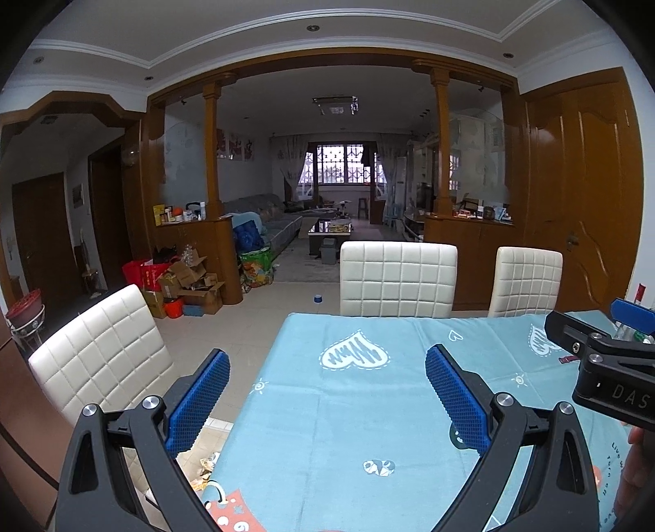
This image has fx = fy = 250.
- Work out how far the spot at <482, 435> is from the camera's viewpoint.
a. 0.03 metres
b. 0.06 metres
c. 0.04 metres
- b.
- From the camera's point of view, which is nearer: the spot at <484, 375> or the spot at <168, 404>?
a. the spot at <484, 375>
b. the spot at <168, 404>
- b.
- How far apart are the spot at <383, 218> and the spot at <168, 404> in real space, point to point?
a. 1.62 metres
b. 3.67 metres
c. 5.53 metres
d. 2.43 metres
- c.
- Give me the direct distance from the spot at <170, 341> to the spot at <482, 435>.
a. 5.35 metres
b. 1.49 metres
c. 2.28 metres
d. 3.50 metres
- c.
- The spot at <383, 218> closer than the spot at <170, 341>?
a. Yes
b. No
- b.
